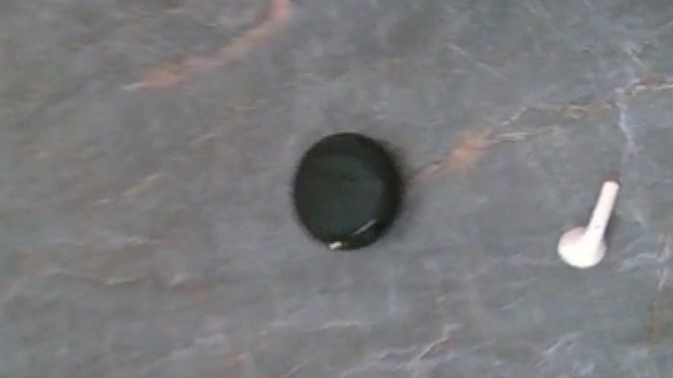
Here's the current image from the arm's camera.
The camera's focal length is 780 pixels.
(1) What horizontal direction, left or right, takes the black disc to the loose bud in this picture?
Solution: right
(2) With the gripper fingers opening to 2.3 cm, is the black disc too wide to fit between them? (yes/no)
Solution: yes
